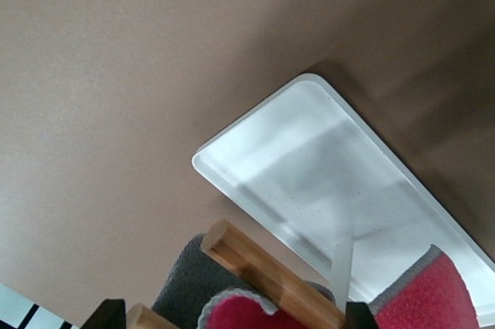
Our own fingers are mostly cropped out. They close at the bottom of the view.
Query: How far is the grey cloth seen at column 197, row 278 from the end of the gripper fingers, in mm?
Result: 48
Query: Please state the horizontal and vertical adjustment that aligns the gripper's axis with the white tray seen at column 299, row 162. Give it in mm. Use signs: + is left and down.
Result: (-32, -47)
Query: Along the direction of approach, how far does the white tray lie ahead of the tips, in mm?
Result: 96
